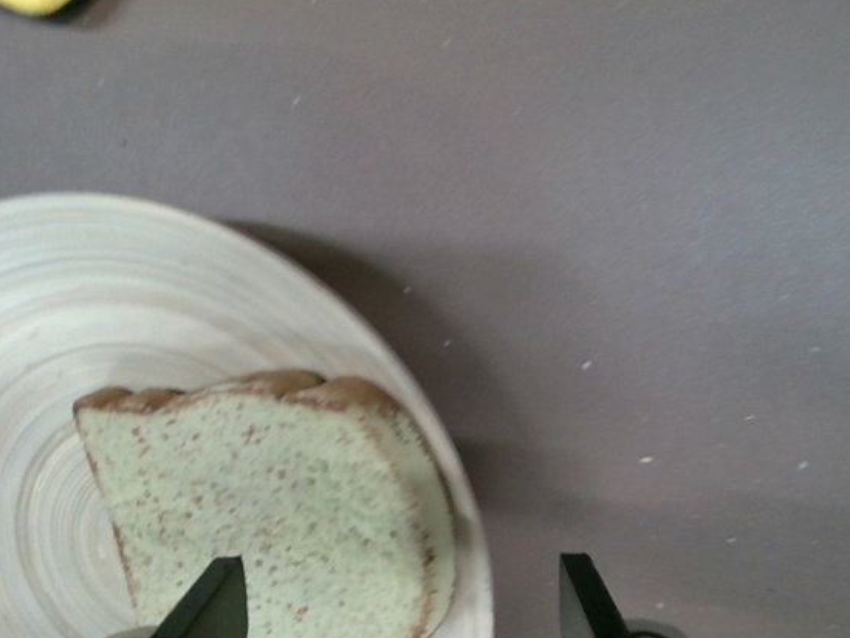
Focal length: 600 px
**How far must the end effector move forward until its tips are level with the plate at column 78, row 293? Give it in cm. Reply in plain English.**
The plate: 7.4 cm.

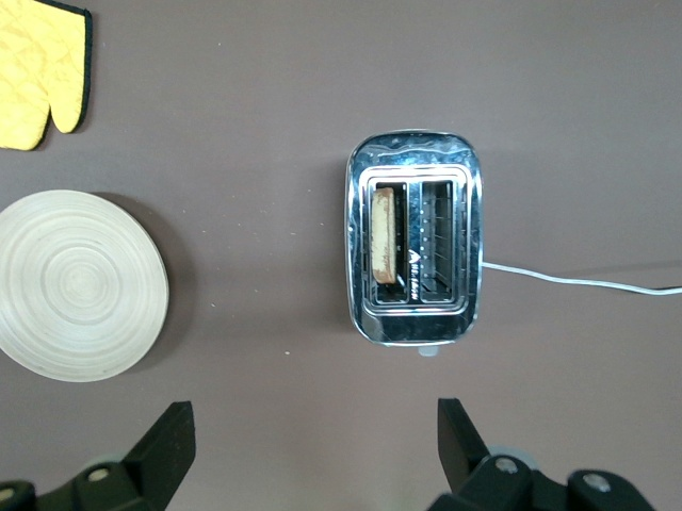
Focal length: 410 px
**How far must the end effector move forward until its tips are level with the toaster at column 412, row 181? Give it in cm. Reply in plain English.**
The toaster: 31.2 cm.

